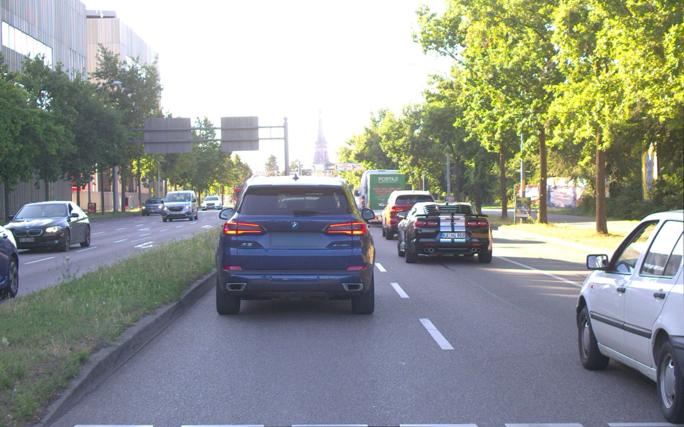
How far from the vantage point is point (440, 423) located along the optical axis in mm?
8170

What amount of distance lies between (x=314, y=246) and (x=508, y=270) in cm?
1098

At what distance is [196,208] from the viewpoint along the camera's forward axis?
72122 millimetres

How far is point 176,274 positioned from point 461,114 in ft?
168

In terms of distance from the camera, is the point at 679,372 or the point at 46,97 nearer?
the point at 679,372

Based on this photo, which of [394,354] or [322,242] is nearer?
[394,354]

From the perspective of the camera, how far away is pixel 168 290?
15944 millimetres

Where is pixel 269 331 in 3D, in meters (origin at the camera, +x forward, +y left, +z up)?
(13.70, 0.79, -1.37)

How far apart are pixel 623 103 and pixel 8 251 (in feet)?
63.1

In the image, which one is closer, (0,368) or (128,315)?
(0,368)

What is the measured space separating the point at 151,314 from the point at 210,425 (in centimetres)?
548

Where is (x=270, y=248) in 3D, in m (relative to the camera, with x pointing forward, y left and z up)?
(13.97, 0.79, -0.45)

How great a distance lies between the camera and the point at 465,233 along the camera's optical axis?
2546 cm

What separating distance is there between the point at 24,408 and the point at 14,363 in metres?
1.40

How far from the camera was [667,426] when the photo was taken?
8.14 meters

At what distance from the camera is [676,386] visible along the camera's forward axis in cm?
814

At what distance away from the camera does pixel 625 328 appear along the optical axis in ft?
29.7

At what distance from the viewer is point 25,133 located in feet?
215

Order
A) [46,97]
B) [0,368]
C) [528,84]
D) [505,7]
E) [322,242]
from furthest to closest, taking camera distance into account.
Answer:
[46,97], [528,84], [505,7], [322,242], [0,368]

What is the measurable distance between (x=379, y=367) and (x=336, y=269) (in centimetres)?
333

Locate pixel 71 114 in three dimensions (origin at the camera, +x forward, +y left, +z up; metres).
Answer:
(76.08, 16.69, 5.87)

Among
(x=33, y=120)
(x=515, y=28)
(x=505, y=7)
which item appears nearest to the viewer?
(x=505, y=7)

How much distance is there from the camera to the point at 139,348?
1148cm
